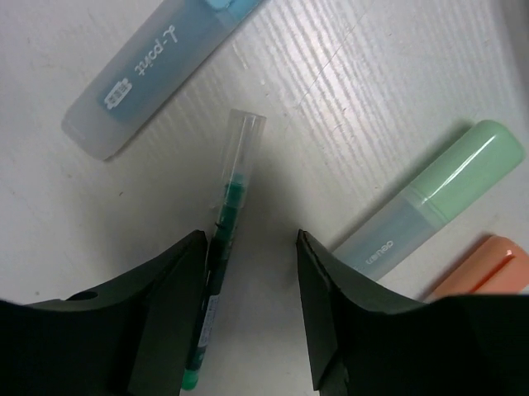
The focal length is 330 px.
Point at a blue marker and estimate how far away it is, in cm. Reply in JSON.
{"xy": [184, 30], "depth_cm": 11.4}
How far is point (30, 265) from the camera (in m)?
0.152
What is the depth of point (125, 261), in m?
0.152
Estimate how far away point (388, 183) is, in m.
0.144
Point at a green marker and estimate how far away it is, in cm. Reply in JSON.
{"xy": [488, 152], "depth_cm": 12.4}
